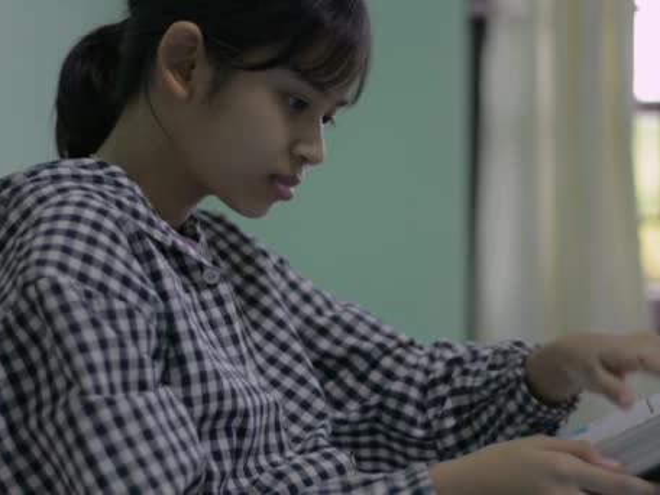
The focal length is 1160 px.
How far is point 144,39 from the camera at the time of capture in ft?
3.46

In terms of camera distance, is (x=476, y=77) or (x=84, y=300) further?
(x=476, y=77)

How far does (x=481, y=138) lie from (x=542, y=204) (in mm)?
219

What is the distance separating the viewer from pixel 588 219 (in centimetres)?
267

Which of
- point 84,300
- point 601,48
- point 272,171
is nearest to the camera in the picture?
point 84,300

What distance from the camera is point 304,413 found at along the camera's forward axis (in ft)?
3.49

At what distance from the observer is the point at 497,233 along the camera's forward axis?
2.73m

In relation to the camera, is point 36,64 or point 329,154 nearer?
point 36,64

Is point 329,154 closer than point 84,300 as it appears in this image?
No

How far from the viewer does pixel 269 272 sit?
1.16 metres

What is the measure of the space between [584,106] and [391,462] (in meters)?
1.68

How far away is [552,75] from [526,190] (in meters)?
0.27

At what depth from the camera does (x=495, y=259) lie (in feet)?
8.96

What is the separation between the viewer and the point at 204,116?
100 cm

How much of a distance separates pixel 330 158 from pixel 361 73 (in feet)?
5.68

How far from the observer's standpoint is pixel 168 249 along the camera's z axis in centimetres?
91

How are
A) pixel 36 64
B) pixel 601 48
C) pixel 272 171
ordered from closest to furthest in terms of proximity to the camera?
1. pixel 272 171
2. pixel 36 64
3. pixel 601 48

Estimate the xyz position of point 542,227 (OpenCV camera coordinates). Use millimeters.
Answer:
(493, -45, 2699)

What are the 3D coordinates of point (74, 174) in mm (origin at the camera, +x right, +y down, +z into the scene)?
(-195, -56, 888)

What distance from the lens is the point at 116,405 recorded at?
739 mm

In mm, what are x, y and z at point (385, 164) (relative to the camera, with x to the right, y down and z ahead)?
(134, -200, 2794)

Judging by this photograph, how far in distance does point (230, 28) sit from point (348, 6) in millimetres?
109

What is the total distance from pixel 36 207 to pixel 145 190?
0.19 m
